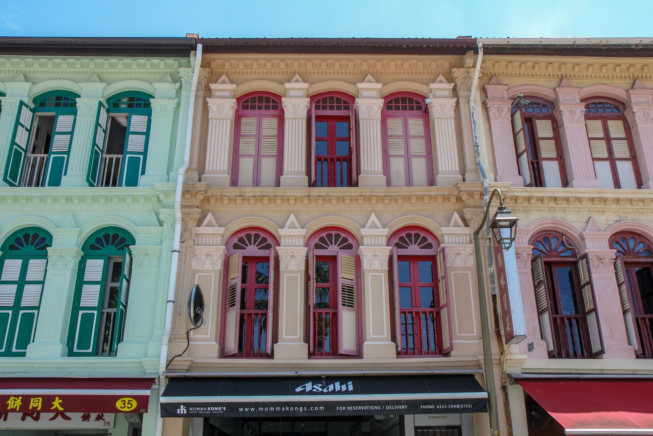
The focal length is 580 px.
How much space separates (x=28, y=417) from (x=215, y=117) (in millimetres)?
6398

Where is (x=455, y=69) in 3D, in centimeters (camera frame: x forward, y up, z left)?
(1223, 310, -270)

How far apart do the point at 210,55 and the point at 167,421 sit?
721cm

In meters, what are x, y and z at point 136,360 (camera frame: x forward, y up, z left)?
(9.79, -2.38, 3.18)

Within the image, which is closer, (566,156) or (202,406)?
(202,406)

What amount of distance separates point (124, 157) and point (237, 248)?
301 centimetres

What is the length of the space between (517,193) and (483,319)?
3321mm

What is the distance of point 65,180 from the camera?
11242 mm

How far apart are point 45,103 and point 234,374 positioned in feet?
23.2

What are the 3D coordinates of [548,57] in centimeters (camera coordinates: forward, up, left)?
(1227, 337, -466)

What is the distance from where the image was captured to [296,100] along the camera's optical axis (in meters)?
12.0

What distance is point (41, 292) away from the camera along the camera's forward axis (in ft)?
34.4

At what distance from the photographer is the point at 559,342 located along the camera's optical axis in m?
10.5

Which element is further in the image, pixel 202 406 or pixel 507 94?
pixel 507 94

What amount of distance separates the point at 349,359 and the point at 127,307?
4010 millimetres

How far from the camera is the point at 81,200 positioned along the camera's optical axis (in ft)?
36.1

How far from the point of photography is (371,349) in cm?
1009

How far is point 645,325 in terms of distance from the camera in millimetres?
10523

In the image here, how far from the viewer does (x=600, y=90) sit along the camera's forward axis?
1241 centimetres

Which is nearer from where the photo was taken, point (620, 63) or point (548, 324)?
point (548, 324)

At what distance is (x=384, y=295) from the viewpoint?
412 inches
